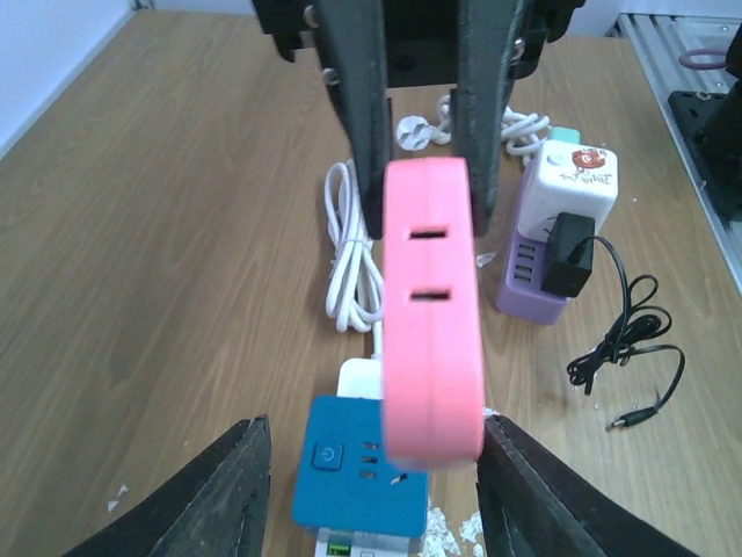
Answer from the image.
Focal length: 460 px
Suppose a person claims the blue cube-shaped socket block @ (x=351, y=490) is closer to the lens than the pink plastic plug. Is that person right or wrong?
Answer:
wrong
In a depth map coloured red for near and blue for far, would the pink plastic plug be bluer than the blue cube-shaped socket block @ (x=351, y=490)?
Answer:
no
